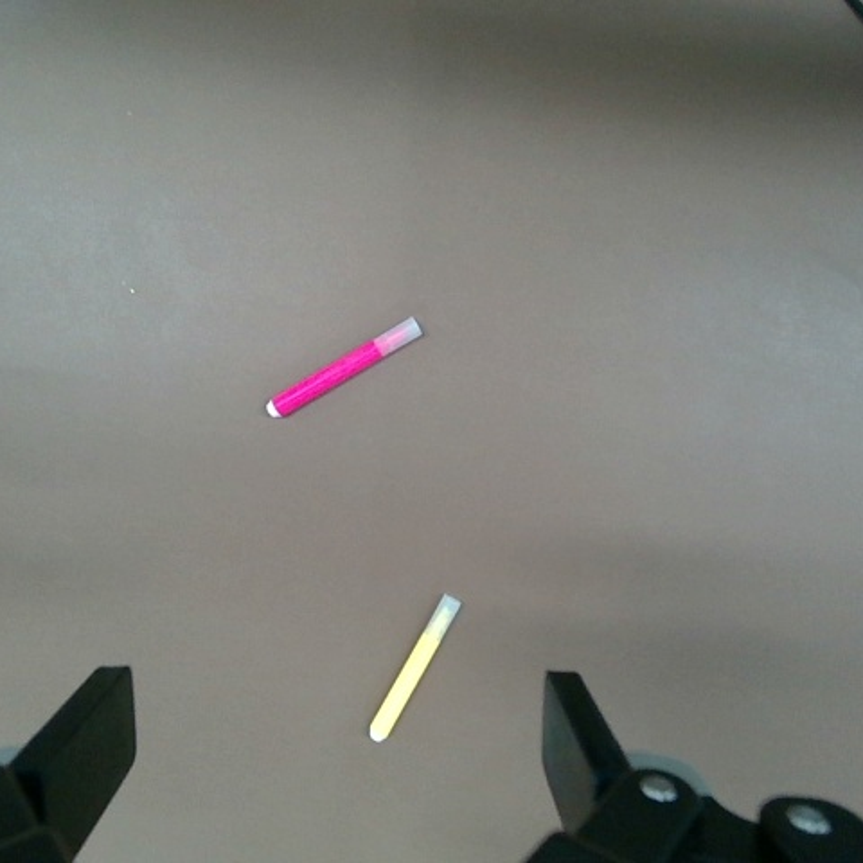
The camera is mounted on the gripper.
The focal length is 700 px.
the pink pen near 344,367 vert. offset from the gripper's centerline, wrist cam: Up 7 cm.
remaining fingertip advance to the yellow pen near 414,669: 38 cm.
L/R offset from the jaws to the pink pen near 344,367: Left 2 cm.
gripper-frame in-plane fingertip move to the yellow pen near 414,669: Right 3 cm; down 18 cm.
